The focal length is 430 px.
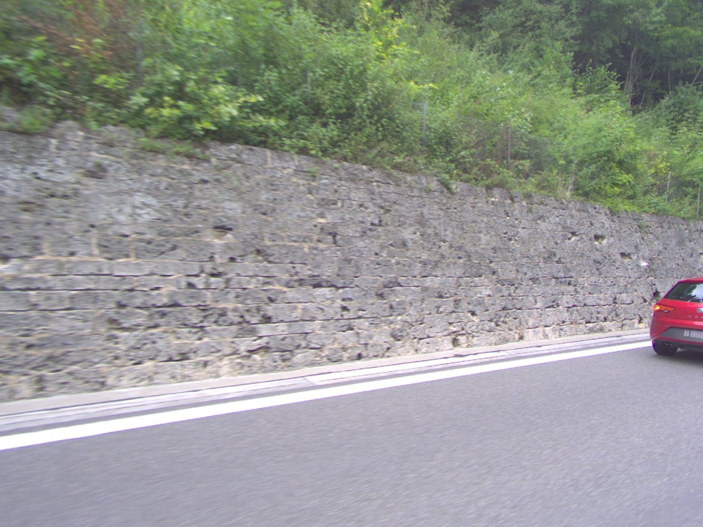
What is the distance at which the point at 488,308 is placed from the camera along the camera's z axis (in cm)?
840

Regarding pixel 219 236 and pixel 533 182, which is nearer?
pixel 219 236

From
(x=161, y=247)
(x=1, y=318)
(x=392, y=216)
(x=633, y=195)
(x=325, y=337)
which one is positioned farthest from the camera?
(x=633, y=195)

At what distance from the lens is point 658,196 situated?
14407mm

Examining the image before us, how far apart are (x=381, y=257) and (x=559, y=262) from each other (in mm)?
5167

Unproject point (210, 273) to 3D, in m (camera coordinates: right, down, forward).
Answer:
(-1.88, 0.13, 5.70)

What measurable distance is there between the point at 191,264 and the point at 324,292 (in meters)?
1.98

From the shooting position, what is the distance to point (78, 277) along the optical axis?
15.9ft

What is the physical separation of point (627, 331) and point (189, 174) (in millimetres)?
6966

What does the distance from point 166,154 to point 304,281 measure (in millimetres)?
2511

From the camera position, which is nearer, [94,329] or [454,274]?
[94,329]

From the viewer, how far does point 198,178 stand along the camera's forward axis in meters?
5.91

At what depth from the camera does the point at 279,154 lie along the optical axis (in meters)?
6.67

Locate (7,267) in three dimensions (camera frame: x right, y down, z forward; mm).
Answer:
(-3648, 39, 4496)

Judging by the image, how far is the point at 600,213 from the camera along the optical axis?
1165cm

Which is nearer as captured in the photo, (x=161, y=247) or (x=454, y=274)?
(x=161, y=247)

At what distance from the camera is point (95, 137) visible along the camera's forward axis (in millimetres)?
5300

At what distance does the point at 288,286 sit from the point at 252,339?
0.89 meters

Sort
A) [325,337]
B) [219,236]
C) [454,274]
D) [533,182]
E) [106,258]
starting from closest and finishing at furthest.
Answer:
1. [106,258]
2. [219,236]
3. [325,337]
4. [454,274]
5. [533,182]

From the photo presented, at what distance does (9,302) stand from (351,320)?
14.0 feet

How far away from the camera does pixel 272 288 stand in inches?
238

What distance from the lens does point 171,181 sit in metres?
5.67

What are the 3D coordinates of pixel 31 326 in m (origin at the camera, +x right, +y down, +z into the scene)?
(-3.41, 0.64, 4.51)
